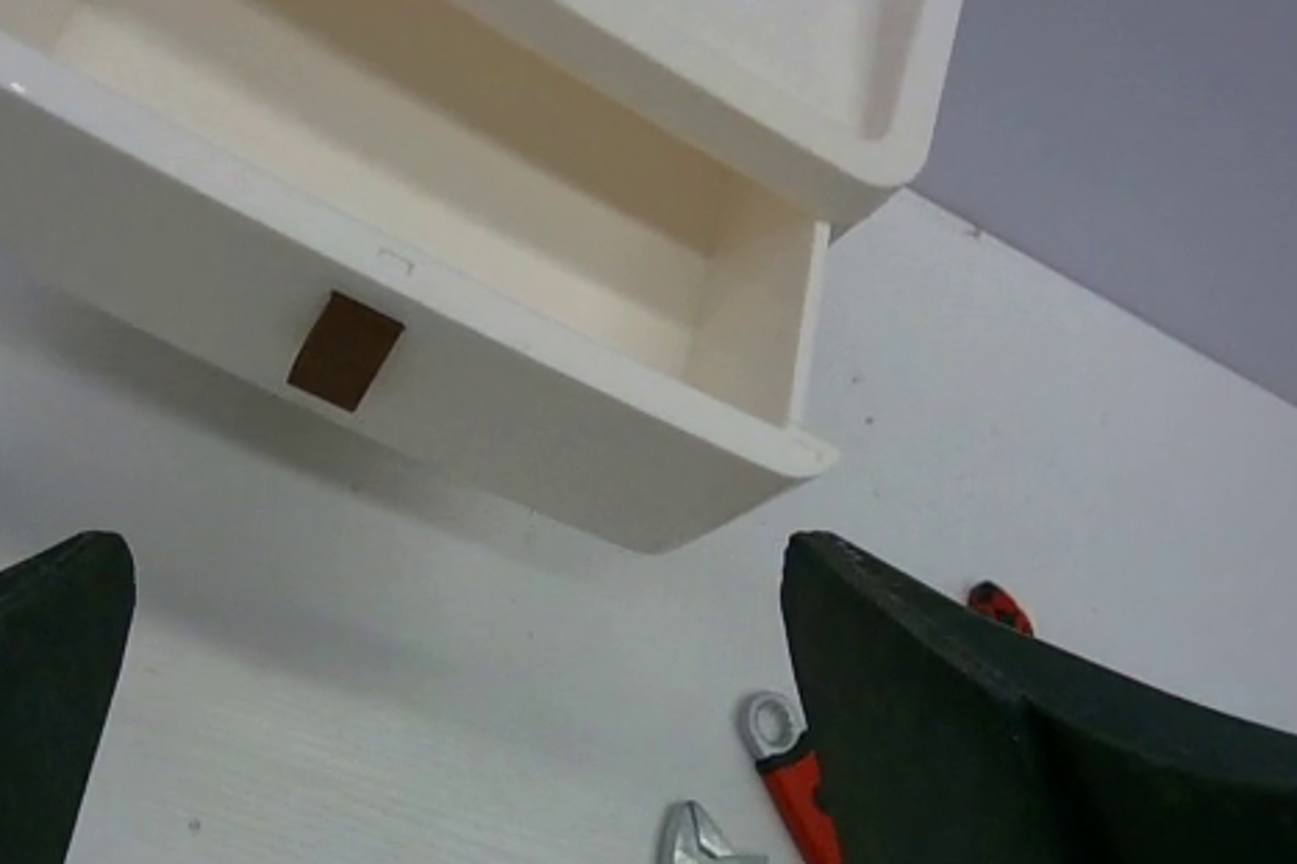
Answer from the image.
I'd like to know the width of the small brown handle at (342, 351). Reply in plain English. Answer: Edge to edge, the small brown handle at (342, 351) spans 2 centimetres.
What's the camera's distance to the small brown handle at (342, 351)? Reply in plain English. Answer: In this image, the depth of the small brown handle at (342, 351) is roughly 27 centimetres.
